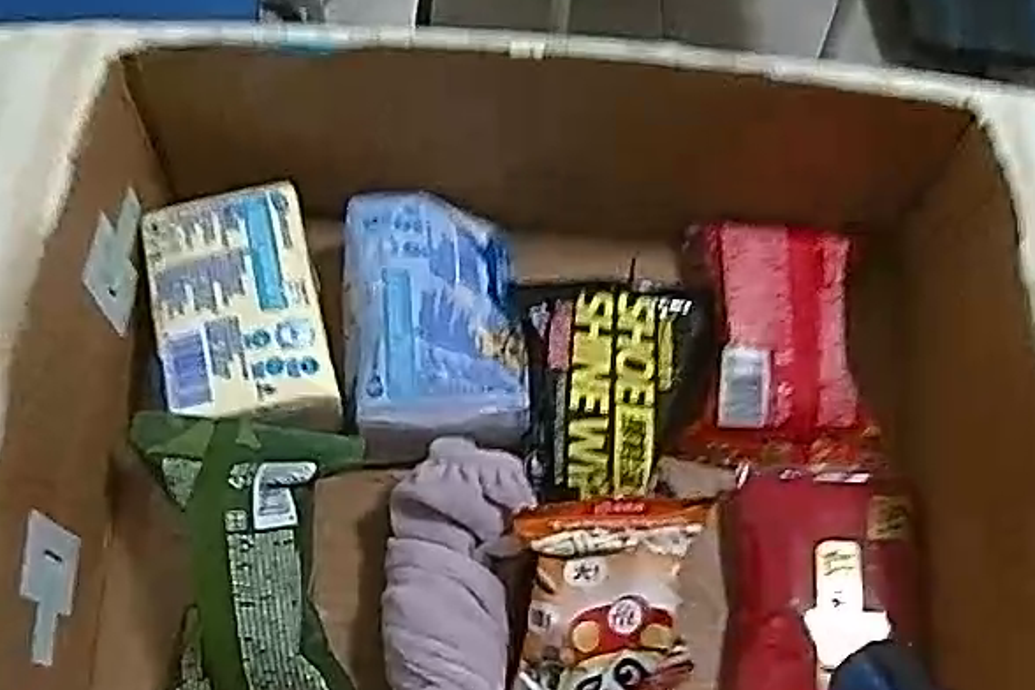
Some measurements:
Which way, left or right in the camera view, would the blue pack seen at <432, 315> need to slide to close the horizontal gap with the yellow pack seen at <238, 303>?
left
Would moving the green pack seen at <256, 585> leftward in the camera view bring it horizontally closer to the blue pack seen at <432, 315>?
no
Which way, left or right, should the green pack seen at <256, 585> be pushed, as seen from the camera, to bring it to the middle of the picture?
right
